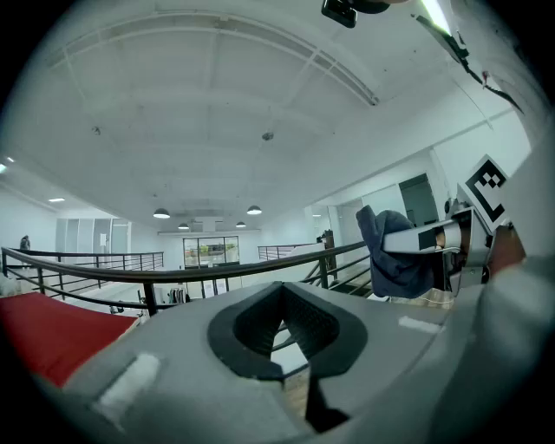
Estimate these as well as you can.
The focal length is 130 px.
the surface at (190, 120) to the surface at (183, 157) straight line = 133 cm
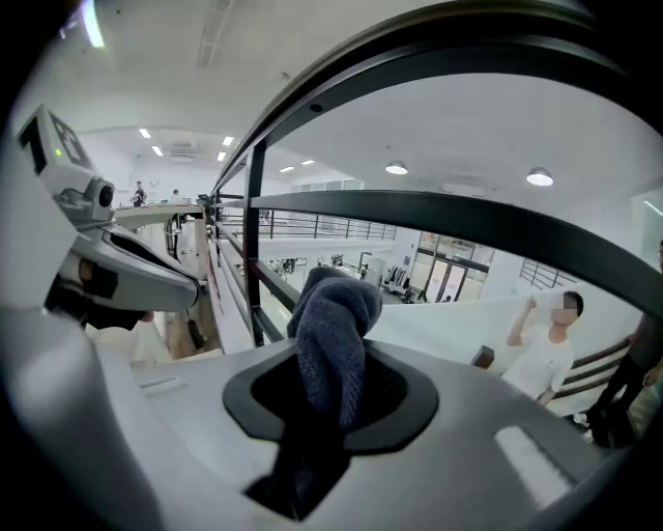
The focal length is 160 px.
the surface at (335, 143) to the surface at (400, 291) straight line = 707 cm
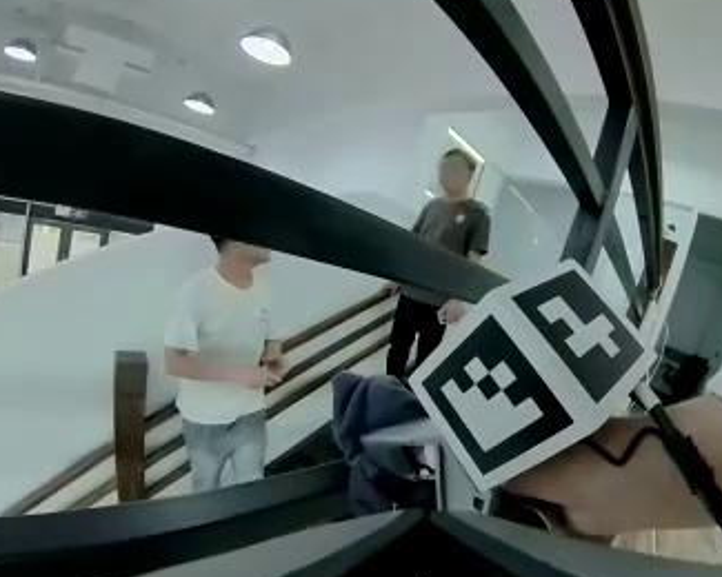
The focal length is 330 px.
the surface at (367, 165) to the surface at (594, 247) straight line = 376 cm
